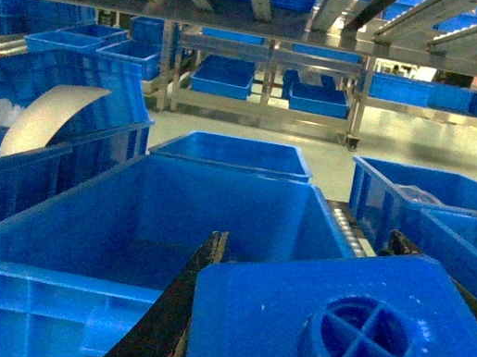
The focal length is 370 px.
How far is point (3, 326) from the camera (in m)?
0.256
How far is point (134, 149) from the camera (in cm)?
97.7
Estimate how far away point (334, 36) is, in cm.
95.1
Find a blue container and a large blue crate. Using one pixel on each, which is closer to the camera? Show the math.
Blue container: pixel (266, 159), depth ≈ 106.7 cm
Large blue crate: pixel (394, 310), depth ≈ 5.9 cm
Depths: 5.9 < 106.7
Answer: large blue crate
